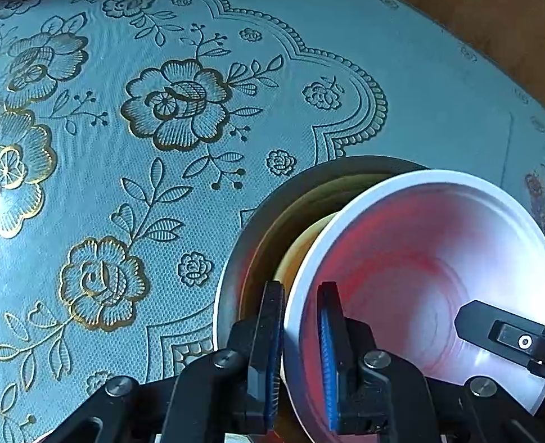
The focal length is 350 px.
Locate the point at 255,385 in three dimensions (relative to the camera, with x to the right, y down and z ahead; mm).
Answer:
(-5, 39, 76)

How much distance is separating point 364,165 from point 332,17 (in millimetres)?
250

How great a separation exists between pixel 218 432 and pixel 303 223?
11.6 cm

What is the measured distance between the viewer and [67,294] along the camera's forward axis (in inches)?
7.06

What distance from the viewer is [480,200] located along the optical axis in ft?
0.398

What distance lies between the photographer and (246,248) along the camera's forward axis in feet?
0.502

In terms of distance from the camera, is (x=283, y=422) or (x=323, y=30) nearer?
(x=283, y=422)

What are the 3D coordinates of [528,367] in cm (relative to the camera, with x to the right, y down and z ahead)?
(9.9, 6.0, 10.1)

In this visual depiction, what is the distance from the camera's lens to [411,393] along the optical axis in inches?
2.53

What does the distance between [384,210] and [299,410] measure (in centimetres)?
7.7

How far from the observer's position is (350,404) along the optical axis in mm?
69

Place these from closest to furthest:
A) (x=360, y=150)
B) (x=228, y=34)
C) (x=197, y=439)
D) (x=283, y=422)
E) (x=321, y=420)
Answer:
(x=197, y=439)
(x=321, y=420)
(x=283, y=422)
(x=360, y=150)
(x=228, y=34)

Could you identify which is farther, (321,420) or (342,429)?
(321,420)

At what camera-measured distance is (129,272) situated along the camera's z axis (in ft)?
0.633

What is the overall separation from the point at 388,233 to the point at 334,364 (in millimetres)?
74

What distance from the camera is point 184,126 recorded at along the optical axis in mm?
240

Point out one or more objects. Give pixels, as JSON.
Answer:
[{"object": "glass-topped table", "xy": [442, 90]}]

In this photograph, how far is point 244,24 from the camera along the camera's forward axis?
303mm
